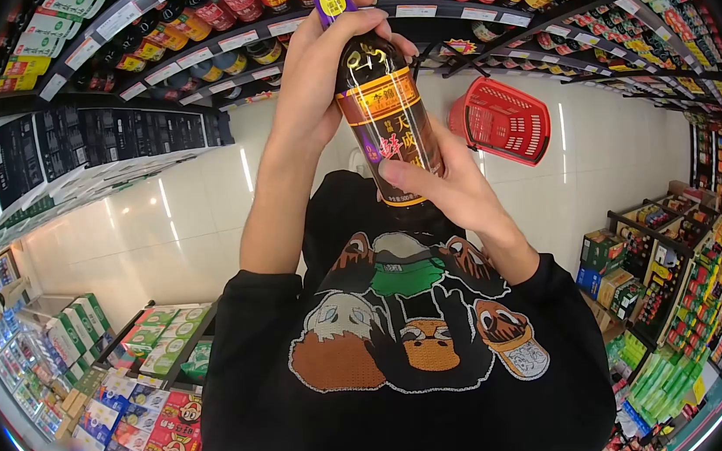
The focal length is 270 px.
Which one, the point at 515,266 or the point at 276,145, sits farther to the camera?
the point at 515,266

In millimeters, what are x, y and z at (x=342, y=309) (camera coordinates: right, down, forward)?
(-18, 86, 265)

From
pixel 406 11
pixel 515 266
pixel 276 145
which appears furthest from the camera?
pixel 406 11

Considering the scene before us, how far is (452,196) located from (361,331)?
0.149 m

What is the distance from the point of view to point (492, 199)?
233mm

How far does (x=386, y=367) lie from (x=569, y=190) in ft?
5.737

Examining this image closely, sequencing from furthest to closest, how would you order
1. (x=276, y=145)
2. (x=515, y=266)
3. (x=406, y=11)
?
(x=406, y=11) > (x=515, y=266) > (x=276, y=145)

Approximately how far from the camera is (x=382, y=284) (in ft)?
0.979

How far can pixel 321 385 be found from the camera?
0.196 metres

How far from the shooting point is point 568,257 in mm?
1459

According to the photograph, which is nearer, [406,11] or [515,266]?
[515,266]

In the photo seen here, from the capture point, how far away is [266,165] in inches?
8.94

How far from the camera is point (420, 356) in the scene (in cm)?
20.9

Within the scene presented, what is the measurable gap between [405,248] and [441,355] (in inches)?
6.66

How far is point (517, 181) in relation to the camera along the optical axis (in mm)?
1271

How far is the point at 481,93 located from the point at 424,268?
3.403ft

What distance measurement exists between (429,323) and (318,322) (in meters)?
0.110

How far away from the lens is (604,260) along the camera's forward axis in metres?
1.223

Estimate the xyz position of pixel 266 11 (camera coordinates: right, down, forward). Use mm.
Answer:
(-203, -455, 408)

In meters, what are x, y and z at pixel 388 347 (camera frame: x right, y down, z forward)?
(0.025, 0.110, 0.225)

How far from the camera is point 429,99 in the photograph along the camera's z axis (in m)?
1.148

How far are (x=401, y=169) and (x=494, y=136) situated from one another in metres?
1.255
